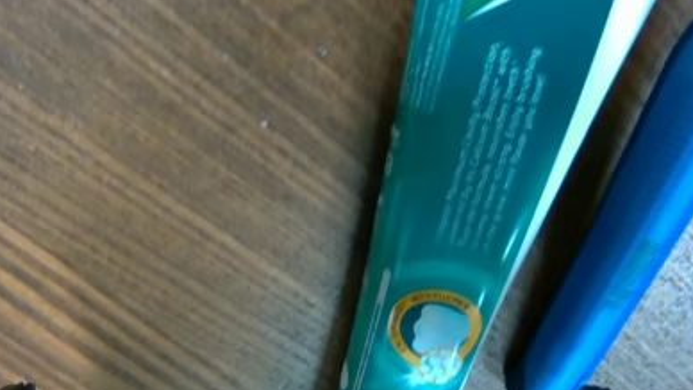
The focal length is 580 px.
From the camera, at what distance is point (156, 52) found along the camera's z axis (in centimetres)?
8.9

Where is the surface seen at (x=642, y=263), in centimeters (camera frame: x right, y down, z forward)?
(4.5, 1.1, 9.1)

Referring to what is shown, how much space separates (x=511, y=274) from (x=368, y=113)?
0.03 metres

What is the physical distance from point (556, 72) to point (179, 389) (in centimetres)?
10.1

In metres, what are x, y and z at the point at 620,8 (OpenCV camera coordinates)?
(0.035, -0.024, 0.077)

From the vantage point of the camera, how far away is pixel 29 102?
0.09 meters

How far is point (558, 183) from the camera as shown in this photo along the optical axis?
86 mm

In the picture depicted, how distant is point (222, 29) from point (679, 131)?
0.215ft

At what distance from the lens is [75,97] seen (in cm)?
9.2

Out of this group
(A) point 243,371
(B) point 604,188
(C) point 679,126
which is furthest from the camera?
(A) point 243,371

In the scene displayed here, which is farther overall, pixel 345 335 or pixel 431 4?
pixel 345 335

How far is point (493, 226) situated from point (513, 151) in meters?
0.01

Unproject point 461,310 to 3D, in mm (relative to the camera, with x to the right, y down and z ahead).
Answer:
(18, 18, 94)

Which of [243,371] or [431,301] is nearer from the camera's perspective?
[431,301]

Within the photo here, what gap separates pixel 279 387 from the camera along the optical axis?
0.13m

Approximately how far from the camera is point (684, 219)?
0.09m

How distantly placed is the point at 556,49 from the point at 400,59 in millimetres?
23

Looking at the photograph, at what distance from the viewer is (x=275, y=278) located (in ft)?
0.37

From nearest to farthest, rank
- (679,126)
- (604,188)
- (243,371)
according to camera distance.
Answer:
(679,126) < (604,188) < (243,371)

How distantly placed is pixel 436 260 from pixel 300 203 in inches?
1.05

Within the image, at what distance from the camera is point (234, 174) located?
100mm

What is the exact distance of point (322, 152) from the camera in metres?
0.10
